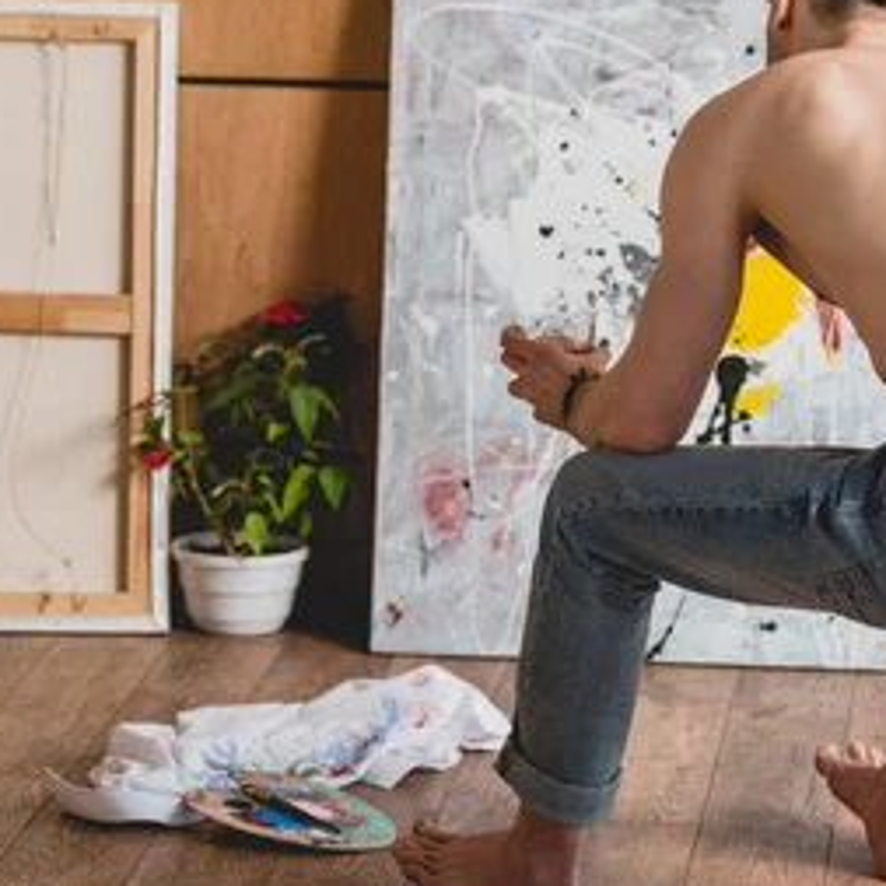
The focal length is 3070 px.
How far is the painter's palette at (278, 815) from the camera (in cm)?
372.9
